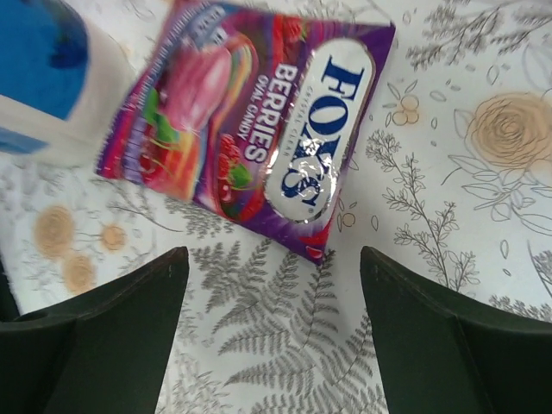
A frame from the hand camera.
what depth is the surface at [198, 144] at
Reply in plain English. I'd estimate 18.9 centimeters.
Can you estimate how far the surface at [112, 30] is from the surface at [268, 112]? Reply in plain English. Around 16.9 centimeters, point to point.
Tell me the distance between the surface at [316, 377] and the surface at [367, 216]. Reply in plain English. Straight line: 9.2 centimeters.
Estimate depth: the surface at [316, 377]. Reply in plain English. Maybe 18.4 centimeters.
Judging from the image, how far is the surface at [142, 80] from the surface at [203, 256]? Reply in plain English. Close to 11.6 centimeters.
